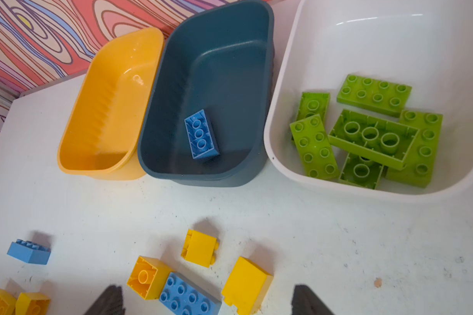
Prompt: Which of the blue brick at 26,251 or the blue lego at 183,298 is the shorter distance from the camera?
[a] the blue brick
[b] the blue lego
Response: b

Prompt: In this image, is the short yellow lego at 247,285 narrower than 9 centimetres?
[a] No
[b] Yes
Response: b

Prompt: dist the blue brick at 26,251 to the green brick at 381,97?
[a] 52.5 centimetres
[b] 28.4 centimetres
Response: a

